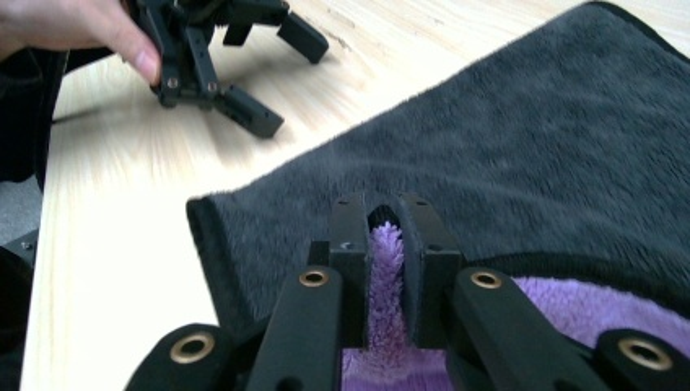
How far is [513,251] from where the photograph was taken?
0.479 ft

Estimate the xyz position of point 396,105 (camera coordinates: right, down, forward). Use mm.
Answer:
(32, -56, 220)

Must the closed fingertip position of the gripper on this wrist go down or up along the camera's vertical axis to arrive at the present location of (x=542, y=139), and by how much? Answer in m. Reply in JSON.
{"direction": "up", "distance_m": 0.036}

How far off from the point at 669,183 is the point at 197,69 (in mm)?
250

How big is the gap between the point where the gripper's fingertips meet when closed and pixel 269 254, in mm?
78

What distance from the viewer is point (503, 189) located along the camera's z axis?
0.17m

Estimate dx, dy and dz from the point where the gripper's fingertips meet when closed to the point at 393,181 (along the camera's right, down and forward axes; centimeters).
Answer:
(1.7, -1.4, 7.3)

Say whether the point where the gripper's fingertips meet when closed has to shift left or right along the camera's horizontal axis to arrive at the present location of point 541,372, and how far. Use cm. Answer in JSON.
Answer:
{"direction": "right", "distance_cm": 1.7}

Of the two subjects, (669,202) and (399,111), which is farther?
(399,111)

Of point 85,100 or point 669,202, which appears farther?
point 85,100

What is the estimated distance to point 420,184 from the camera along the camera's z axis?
181 mm

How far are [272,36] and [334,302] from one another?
1.127ft

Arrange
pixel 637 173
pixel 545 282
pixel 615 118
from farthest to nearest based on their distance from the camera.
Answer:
pixel 615 118, pixel 637 173, pixel 545 282

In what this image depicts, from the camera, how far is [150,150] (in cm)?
26.4

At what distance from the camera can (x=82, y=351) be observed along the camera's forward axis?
0.552 ft

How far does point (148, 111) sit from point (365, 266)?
0.30 meters

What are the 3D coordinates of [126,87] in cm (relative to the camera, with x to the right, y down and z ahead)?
(-21.1, -10.4, 33.9)

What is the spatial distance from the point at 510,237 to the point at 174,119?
0.26 metres

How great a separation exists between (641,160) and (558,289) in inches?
4.71

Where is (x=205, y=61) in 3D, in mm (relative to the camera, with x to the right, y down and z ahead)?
(-86, -83, 218)

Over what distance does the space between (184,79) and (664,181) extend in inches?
10.09

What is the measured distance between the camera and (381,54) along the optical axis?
0.29 m

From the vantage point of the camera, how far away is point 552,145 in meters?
0.18

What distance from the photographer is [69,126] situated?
31.2cm

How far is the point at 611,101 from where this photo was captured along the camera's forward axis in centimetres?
19.3

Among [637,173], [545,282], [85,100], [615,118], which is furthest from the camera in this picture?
[85,100]

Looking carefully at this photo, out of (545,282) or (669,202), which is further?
(669,202)
